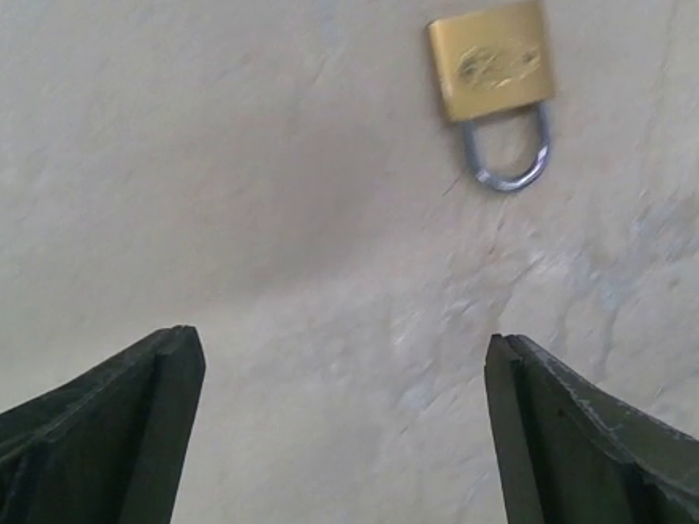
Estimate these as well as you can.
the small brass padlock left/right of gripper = right
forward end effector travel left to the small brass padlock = 102 millimeters
